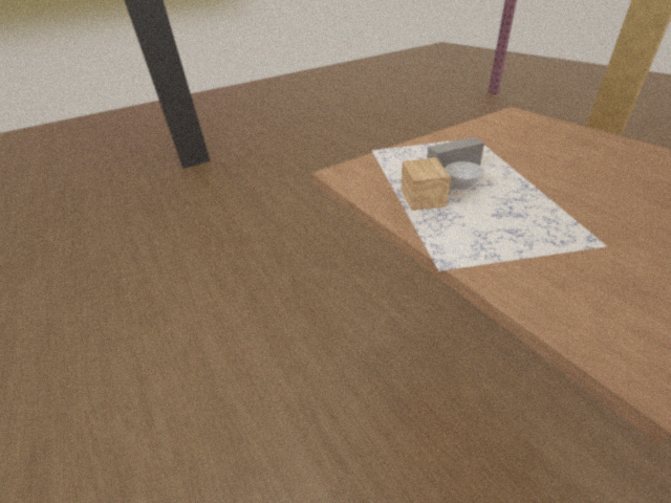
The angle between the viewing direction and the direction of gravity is 52°.
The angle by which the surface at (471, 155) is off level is 90°.
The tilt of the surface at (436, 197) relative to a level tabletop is 90°.
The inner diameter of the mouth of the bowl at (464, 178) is 8.0 cm.
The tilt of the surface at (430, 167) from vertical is 90°.
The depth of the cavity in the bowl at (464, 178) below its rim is 3.4 cm.
